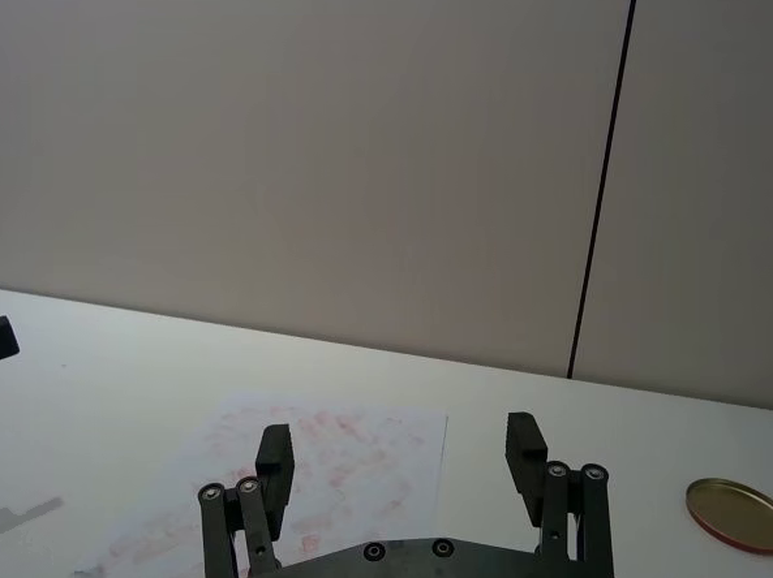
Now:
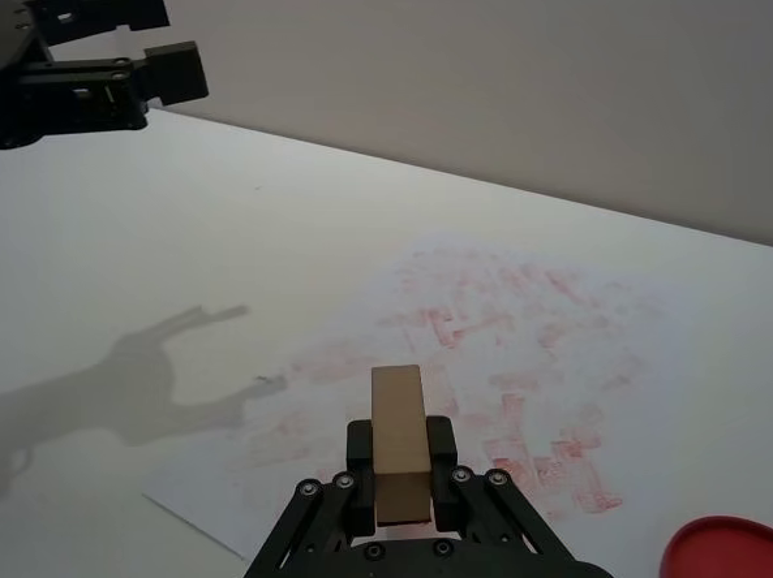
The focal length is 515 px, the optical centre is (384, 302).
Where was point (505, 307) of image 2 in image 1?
[303, 456]
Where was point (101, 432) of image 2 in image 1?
out of view
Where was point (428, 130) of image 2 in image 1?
[230, 295]
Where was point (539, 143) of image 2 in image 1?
[323, 303]
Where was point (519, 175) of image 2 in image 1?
[312, 328]
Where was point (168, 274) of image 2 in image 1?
out of view
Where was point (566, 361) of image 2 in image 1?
[352, 496]
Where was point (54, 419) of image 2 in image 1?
out of view
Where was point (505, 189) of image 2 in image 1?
[301, 342]
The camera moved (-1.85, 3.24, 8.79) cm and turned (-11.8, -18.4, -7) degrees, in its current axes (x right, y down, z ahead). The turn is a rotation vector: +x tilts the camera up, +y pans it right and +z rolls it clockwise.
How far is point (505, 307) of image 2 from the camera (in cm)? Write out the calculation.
Same point in image 1: (303, 456)
Lens distortion: small
Corrected for the turn = (303, 456) rotated by (11.8, 18.4, 7) degrees = (459, 344)
Disparity in x = 459 - 505 = -46 px
Pixels from centre = 459 - 384 = 75 px
Depth = (focal length × move right - pixels from centre × move ahead) / disparity = (515 × (-1.85) - 75 × 8.79) / (-46) = (-952.75 - 659.25) / (-46) = -1612 / (-46) = 35.0 cm
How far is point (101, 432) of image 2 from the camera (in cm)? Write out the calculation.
Same point in image 1: out of view, so can't triangulate
Estimated depth ≈ 25.8 cm
